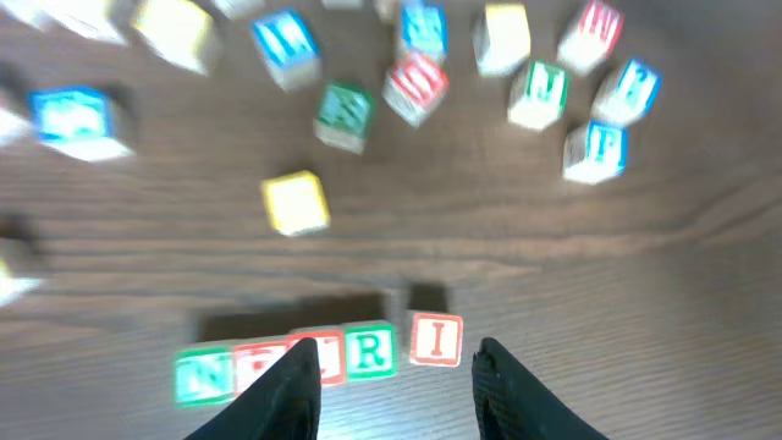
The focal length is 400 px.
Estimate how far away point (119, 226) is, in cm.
24.7
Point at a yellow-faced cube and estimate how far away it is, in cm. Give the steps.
Location: (295, 199)
Edge pixels: (267, 211), (324, 197)
Size in the image = √((324 − 267)² + (211 − 197)²) = 59 px
True size ≈ 3.4 cm
Depth = focal length × true size / size in the image = 400 × 3.4 / 59 = 23.1 cm
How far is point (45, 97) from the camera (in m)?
0.22
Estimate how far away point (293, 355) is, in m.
0.08
